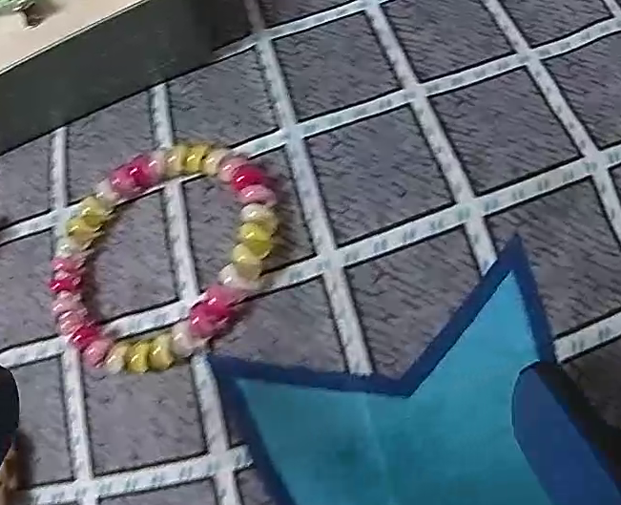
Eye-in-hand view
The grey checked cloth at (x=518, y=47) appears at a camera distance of 17.2cm.
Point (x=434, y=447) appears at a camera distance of 13.3cm.
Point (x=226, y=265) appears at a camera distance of 16.0cm.
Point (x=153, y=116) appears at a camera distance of 18.6cm.
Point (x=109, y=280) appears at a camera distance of 16.5cm.
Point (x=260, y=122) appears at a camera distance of 17.7cm.
